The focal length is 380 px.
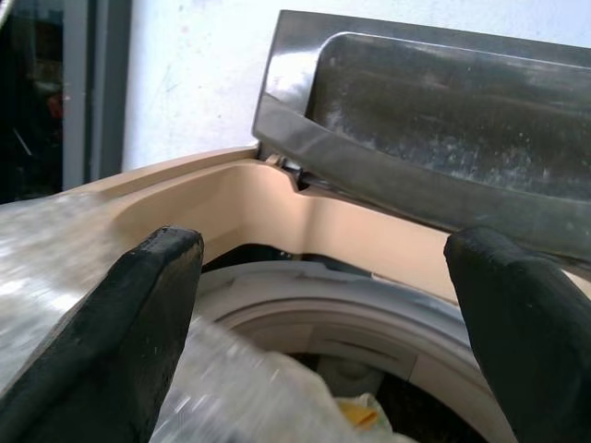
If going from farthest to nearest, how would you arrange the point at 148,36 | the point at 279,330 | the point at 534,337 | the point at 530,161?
the point at 148,36, the point at 279,330, the point at 530,161, the point at 534,337

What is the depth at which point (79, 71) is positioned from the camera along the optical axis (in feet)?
2.243

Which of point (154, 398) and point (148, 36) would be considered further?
point (148, 36)

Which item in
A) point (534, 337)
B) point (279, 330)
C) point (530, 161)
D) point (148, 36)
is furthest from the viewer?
point (148, 36)

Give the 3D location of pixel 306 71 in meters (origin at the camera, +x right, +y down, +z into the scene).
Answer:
(0.011, -0.154, 0.396)

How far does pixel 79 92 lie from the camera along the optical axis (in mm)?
674

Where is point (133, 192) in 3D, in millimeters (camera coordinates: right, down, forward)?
(-122, -19, 280)

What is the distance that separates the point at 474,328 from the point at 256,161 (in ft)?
1.131

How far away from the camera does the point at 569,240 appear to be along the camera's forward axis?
0.323 meters

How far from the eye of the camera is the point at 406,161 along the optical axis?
368mm

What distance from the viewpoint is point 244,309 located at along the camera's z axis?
1.269 ft

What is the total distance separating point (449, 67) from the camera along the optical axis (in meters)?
0.350

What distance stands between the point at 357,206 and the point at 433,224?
77 millimetres

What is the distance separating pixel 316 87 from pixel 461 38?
14.4cm

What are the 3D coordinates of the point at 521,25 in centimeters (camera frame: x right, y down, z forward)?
(28.4, -24.2, 47.0)

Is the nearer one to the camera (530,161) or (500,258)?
(500,258)

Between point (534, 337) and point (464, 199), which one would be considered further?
point (464, 199)

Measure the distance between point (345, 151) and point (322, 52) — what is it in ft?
0.353

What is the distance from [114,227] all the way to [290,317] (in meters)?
0.229

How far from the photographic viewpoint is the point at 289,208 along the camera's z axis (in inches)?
16.33

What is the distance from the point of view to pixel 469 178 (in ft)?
1.148

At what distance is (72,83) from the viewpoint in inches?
27.11

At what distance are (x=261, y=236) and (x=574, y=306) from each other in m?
0.380
